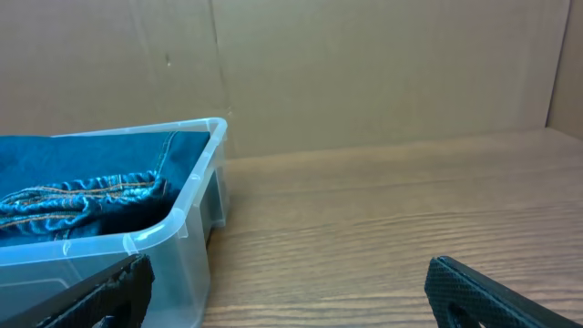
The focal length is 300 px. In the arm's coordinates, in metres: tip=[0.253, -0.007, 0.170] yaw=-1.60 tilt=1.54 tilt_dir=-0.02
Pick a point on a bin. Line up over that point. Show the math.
Bin: at (173, 264)
Spot straight below the gripper: below the image
Gap right in the image ≈ -0.104 m
Gap up in the image ≈ 0.106 m
Image right, in the arm's axes = (cos(yaw), sin(yaw)) = (cos(-1.60), sin(-1.60)) = (-0.029, -1.000)
Image up, in the arm's axes = (-sin(yaw), cos(yaw)) = (1.000, -0.029)
Move = gap right × image right + gap up × image up = -0.104 × (-0.029, -1.000) + 0.106 × (1.000, -0.029) = (0.109, 0.101) m
New position = tip + move = (0.253, -0.007) + (0.109, 0.101) = (0.362, 0.094) m
Length of the move = √(0.109² + 0.101²) = 0.149 m
Already lined up (within 0.02 m)? 0.149 ≥ 0.02, so no
